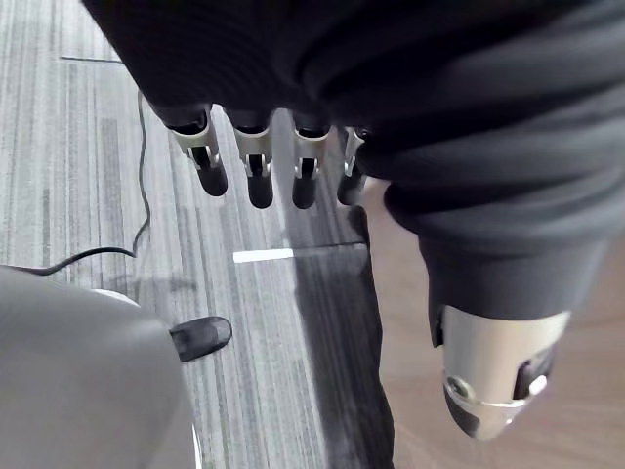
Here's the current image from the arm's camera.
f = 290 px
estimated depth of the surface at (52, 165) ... 570mm
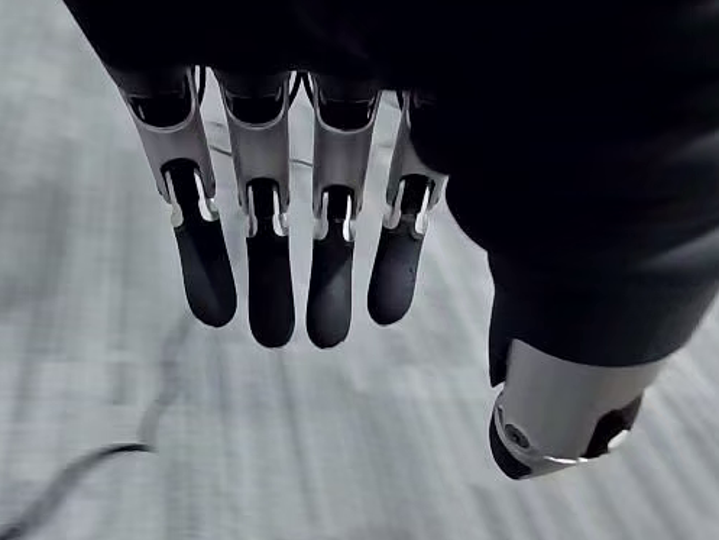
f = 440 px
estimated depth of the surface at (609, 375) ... 127mm
